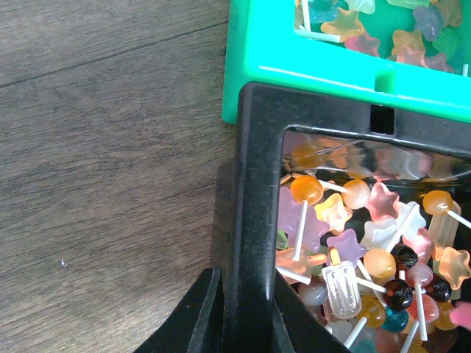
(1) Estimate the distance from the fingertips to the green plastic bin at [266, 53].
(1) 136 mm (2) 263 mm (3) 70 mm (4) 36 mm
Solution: (3)
